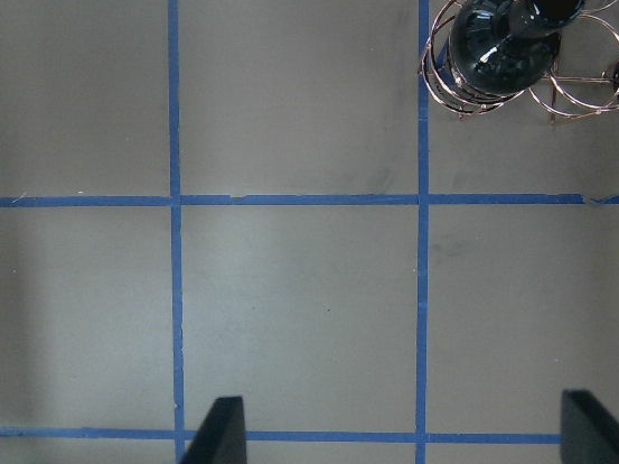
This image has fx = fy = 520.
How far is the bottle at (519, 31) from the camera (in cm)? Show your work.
True size ~ 6.7 cm
Edges: (465, 3), (557, 52)
Apparent size = sqrt((557 - 465)**2 + (52 - 3)**2) = 104 px
Depth = focal length * true size / apparent size = 520 * 6.7 / 104 = 33.5 cm
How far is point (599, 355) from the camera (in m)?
0.51
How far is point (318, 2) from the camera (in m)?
0.50
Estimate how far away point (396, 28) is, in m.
0.49
